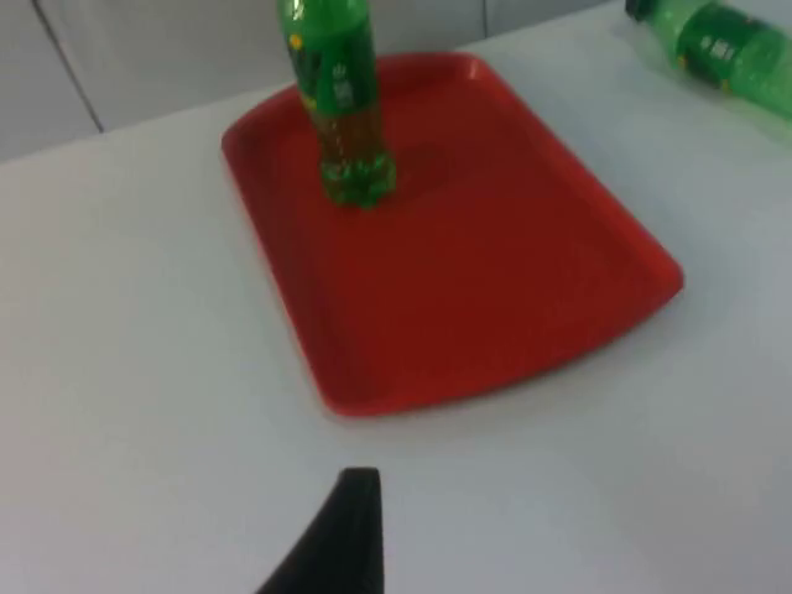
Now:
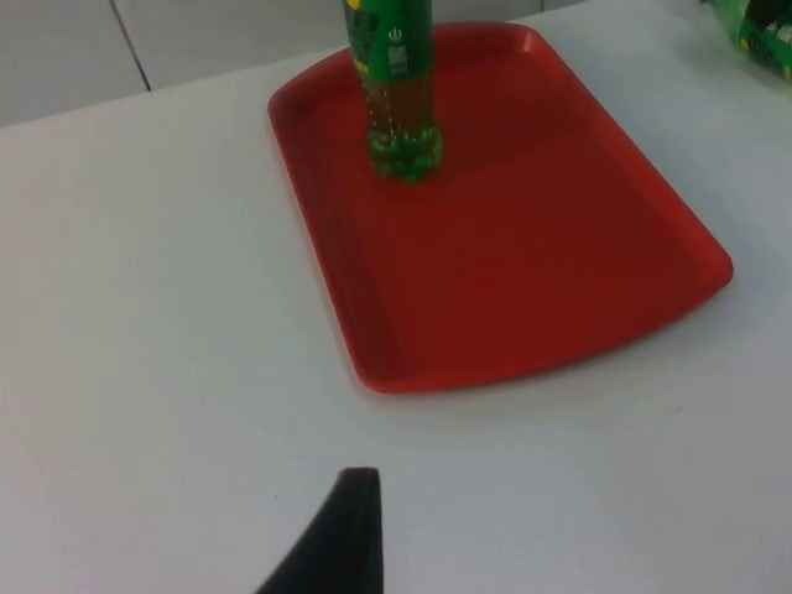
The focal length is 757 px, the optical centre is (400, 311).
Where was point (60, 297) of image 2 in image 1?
[19, 344]
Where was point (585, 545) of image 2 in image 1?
[558, 554]
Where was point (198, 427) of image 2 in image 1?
[165, 466]
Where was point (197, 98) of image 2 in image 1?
[150, 139]
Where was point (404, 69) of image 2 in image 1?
[350, 103]
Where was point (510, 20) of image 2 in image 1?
[455, 48]
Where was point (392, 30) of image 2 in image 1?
[336, 66]
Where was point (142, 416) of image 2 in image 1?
[108, 458]
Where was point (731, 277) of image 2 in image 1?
[684, 283]
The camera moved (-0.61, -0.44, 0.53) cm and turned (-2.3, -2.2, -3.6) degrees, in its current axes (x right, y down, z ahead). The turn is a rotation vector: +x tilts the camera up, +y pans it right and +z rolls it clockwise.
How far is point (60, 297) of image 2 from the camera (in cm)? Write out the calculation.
Same point in image 1: (19, 344)
Lens distortion: small
Corrected for the turn = (19, 344) rotated by (2.3, 2.2, 3.6) degrees = (55, 291)
Disparity in y = 291 - 297 = -6 px, too small to triangulate
Estimated depth ≈ 55.6 cm
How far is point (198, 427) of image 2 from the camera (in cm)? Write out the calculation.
Same point in image 1: (165, 466)
Lens distortion: small
Corrected for the turn = (165, 466) rotated by (2.3, 2.2, 3.6) degrees = (190, 419)
Disparity in x = 190 - 198 = -8 px, too small to triangulate
Estimated depth ≈ 47.3 cm
